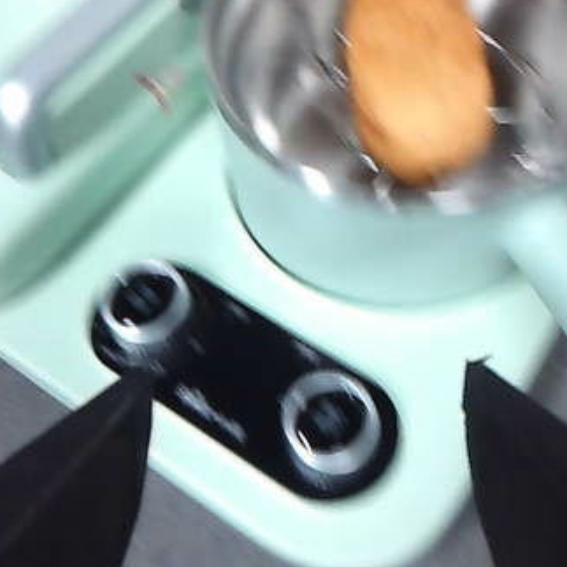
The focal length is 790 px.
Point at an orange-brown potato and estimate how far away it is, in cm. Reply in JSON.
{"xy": [420, 79], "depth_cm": 27.6}
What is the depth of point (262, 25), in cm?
31.2
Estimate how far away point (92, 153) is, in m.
0.321
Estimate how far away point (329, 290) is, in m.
0.315
